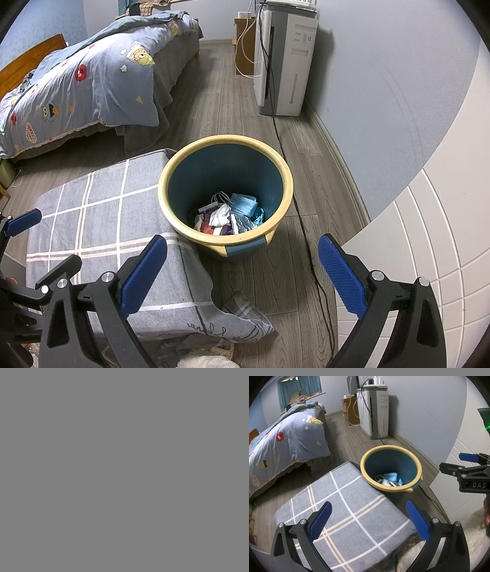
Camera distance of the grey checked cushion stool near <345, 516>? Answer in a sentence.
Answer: The estimated depth of the grey checked cushion stool near <345, 516> from the camera is 28 cm.
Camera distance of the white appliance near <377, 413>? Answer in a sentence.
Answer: The estimated depth of the white appliance near <377, 413> from the camera is 78 cm.
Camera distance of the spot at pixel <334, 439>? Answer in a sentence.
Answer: The estimated depth of the spot at pixel <334, 439> from the camera is 109 cm.
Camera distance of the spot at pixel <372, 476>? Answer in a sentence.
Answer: The estimated depth of the spot at pixel <372, 476> from the camera is 52 cm.
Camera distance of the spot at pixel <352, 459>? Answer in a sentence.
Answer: The estimated depth of the spot at pixel <352, 459> from the camera is 81 cm.
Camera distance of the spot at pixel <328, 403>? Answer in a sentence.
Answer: The estimated depth of the spot at pixel <328, 403> from the camera is 202 cm.
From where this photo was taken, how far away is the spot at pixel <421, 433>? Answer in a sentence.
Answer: The distance between the lens and the spot at pixel <421, 433> is 62 cm.
